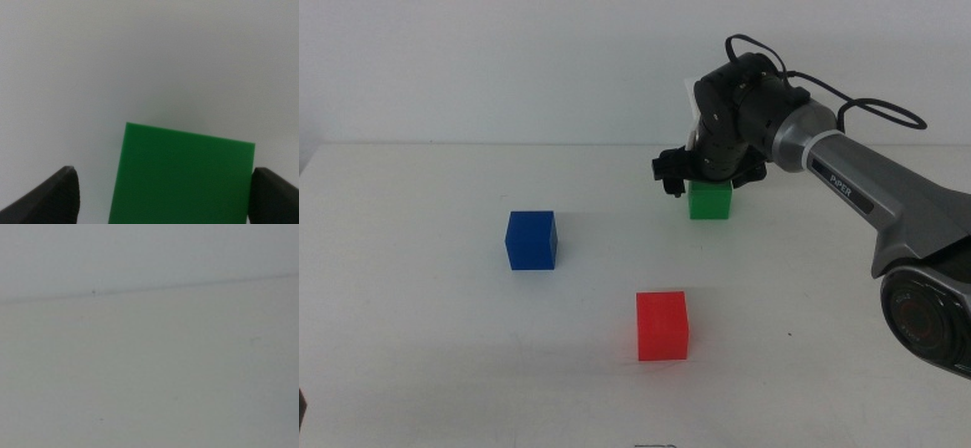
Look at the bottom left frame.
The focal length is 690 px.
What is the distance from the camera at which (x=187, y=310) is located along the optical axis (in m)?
0.582

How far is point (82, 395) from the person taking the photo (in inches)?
18.61

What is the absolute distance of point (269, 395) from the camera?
44.9cm

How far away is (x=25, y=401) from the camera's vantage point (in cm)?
47.4

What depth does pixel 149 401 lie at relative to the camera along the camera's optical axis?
0.458 meters

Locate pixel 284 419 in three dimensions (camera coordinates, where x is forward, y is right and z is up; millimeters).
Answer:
(422, 82, -51)

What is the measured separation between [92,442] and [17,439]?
0.049 metres

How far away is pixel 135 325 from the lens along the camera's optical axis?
0.564 metres

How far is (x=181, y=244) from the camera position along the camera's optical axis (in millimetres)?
612

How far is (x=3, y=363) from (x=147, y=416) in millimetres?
144

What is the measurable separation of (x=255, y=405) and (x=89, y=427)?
0.348 feet

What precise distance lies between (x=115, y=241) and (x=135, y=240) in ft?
0.057

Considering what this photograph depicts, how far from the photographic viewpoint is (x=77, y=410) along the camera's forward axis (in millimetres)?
457

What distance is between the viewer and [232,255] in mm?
616

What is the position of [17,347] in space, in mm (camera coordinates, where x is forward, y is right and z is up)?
(551, -105, -9)

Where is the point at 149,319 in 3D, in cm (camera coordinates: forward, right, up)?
(57.4, 0.0, 1.3)
